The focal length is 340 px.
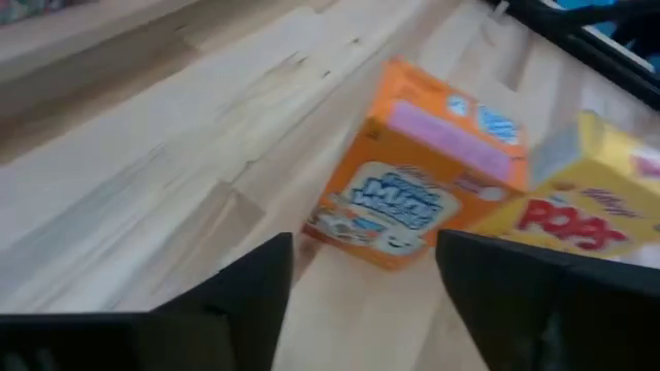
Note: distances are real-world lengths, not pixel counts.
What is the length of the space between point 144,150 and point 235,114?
6.9 cm

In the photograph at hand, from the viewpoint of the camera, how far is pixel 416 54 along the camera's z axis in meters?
0.39

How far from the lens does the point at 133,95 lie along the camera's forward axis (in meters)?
0.23

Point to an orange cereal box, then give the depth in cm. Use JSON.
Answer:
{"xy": [413, 196], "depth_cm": 17.2}

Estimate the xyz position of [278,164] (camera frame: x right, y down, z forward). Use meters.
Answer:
(-0.039, -0.018, 0.245)

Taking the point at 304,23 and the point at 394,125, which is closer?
the point at 394,125

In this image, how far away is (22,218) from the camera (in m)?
0.18

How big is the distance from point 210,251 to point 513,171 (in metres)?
0.17

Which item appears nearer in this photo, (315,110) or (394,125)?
(394,125)

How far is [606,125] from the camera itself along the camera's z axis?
18.1 centimetres

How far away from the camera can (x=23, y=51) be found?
185 mm

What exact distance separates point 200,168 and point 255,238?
0.06 metres

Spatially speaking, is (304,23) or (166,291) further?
(304,23)

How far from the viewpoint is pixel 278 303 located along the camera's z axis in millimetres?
88

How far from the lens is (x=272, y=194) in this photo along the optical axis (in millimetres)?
232

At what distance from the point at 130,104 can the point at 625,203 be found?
307 mm

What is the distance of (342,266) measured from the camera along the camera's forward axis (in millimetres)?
223

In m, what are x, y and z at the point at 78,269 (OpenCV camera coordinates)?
(-0.133, 0.043, 0.174)
